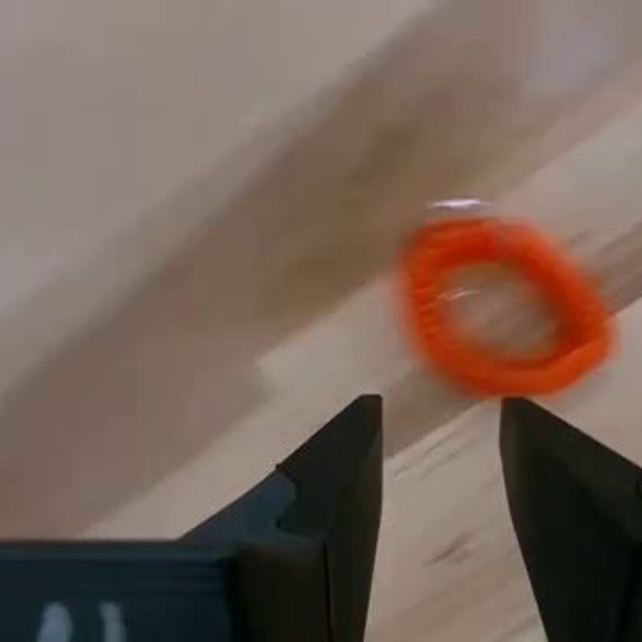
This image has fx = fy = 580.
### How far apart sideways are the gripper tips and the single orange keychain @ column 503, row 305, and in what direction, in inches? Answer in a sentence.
The lateral shift required before the jaws line up with the single orange keychain @ column 503, row 305 is 0.6in right.

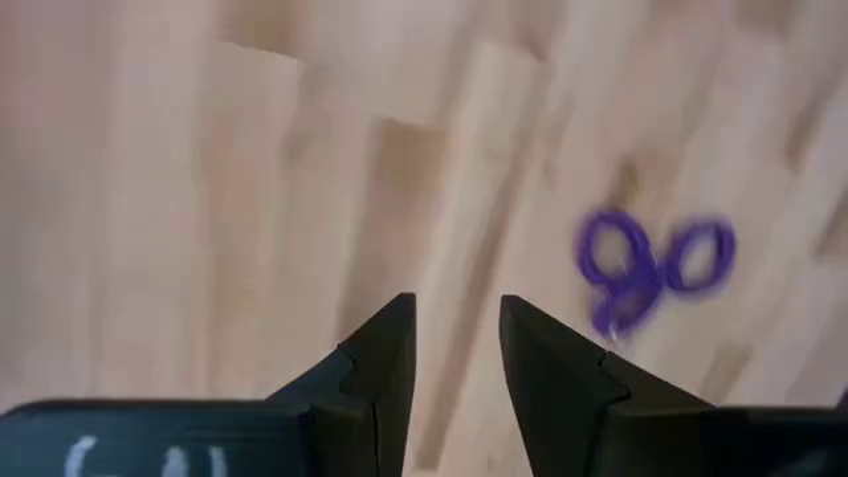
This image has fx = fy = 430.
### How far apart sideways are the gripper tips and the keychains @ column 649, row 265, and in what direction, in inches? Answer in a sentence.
The lateral shift required before the jaws line up with the keychains @ column 649, row 265 is 5.1in right.

